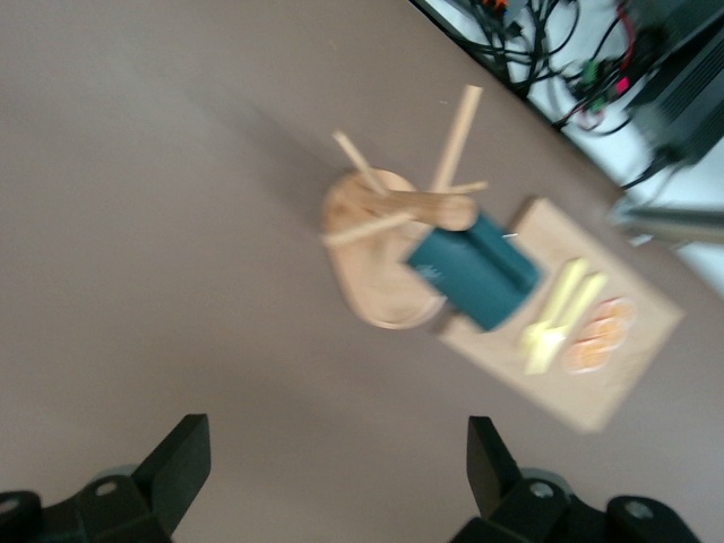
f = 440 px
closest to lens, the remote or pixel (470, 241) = not in view
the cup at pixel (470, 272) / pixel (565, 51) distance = 18.0in
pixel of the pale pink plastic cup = pale pink plastic cup not found
